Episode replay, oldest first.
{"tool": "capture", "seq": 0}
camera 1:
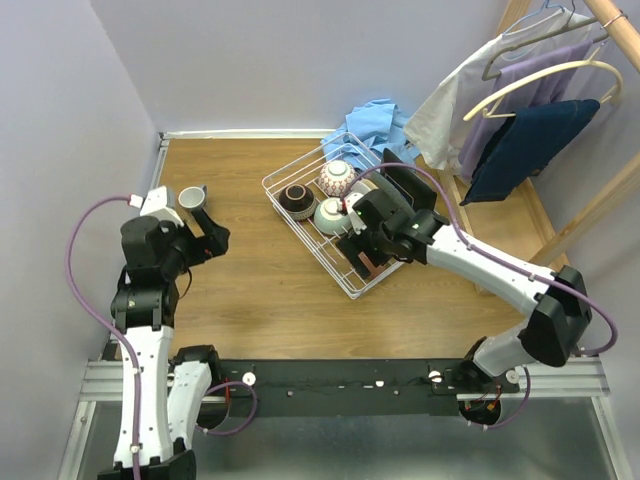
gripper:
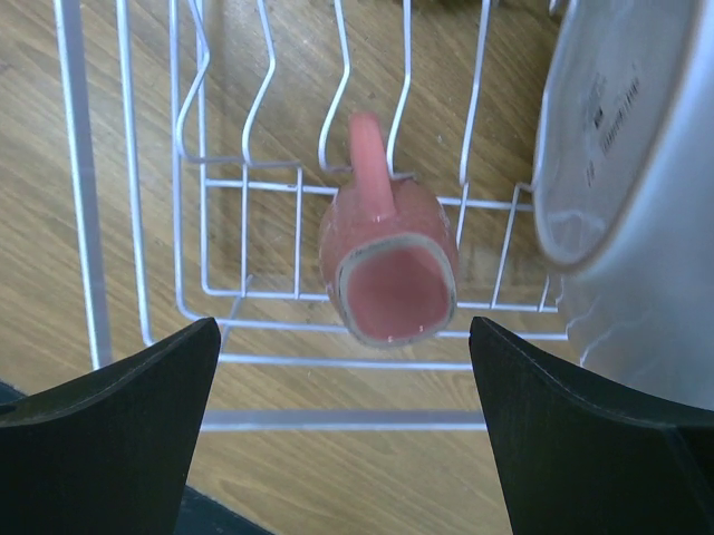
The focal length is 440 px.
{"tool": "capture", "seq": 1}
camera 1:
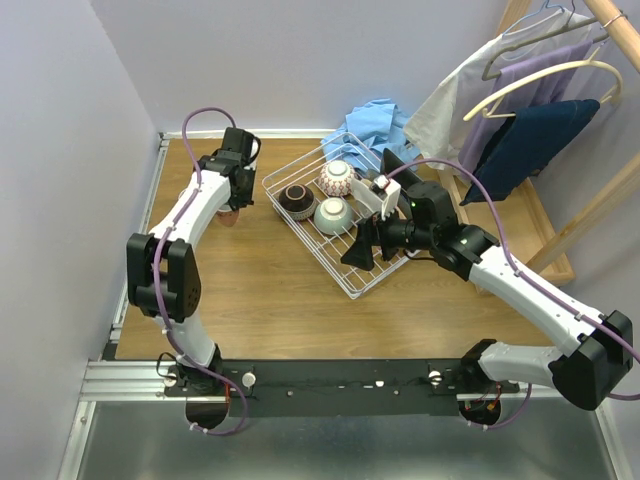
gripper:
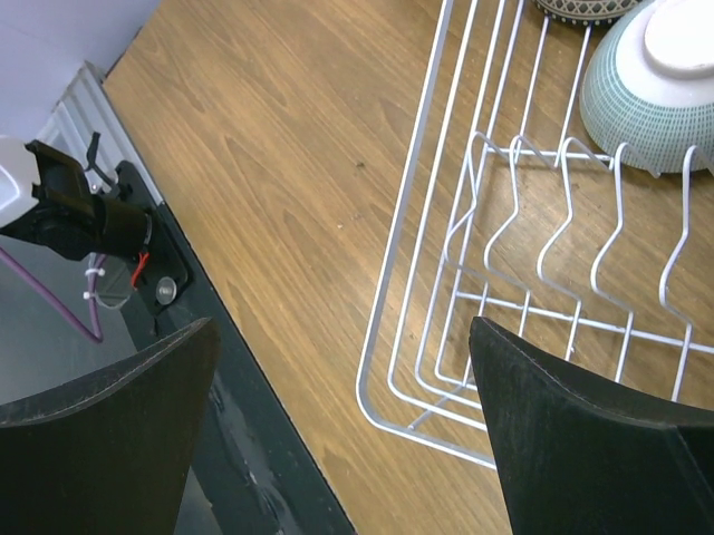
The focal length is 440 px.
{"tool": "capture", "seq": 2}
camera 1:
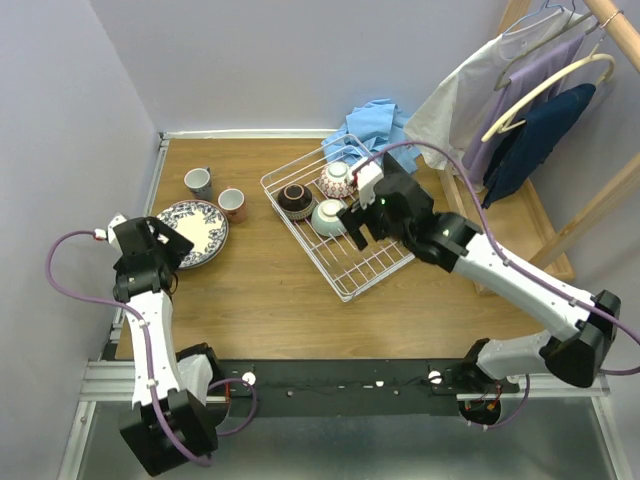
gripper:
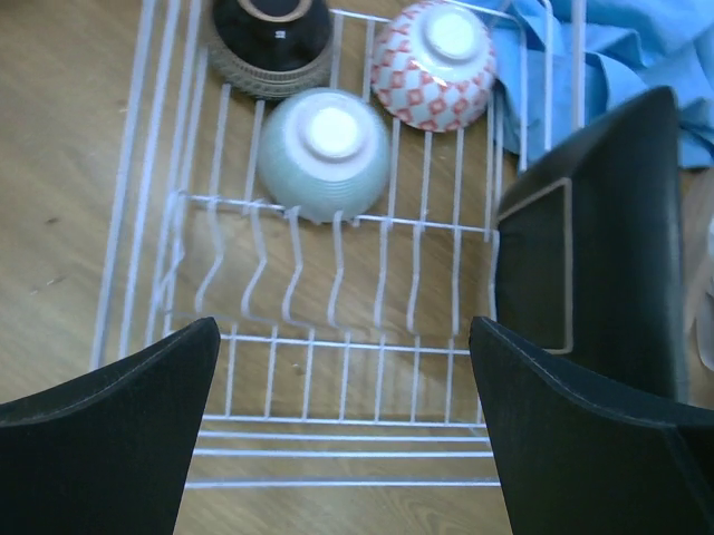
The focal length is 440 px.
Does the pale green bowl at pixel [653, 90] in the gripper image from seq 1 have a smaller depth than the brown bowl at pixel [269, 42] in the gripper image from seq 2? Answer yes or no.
yes

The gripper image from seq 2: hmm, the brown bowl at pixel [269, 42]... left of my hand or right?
left

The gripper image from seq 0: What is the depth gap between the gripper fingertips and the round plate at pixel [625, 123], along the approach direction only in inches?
approx. 1.1 in

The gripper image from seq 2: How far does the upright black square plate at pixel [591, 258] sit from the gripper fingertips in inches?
approx. 6.2 in

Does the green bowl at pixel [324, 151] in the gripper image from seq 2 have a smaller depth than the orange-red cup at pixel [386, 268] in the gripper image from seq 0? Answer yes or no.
no

